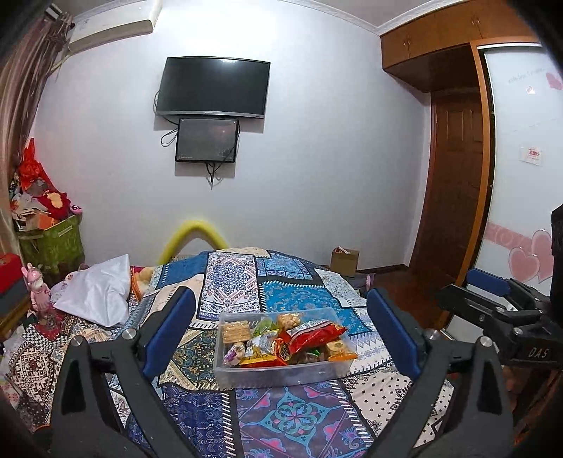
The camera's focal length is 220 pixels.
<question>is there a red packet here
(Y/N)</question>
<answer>Y.</answer>
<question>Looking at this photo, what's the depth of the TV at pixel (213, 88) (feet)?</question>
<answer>That's 3.7 ft.</answer>
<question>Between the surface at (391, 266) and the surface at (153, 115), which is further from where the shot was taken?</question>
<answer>The surface at (391, 266), by depth.</answer>
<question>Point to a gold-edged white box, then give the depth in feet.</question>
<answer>I can't find the gold-edged white box in this picture.</answer>
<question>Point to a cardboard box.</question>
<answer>(345, 260)</answer>
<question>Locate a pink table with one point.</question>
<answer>The camera can't see the pink table from here.</answer>
